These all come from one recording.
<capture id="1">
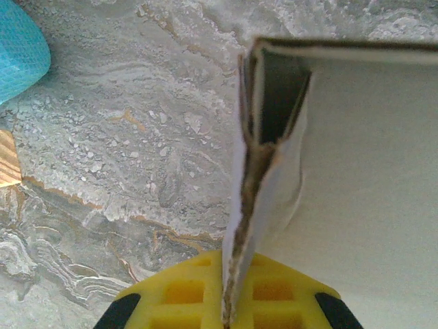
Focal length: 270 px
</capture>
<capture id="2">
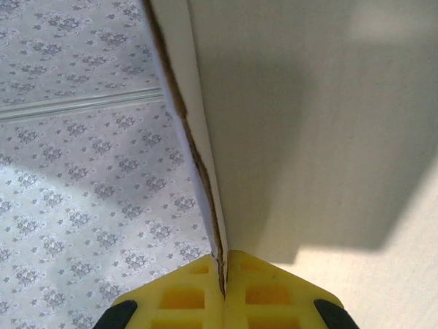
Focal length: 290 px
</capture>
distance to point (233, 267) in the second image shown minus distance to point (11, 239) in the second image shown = -0.601 metres
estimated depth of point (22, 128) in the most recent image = 0.746 metres
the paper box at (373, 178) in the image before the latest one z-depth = 0.117 metres
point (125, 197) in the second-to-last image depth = 0.139 metres
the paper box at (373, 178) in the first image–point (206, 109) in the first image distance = 0.083 metres
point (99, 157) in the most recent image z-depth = 0.725 metres
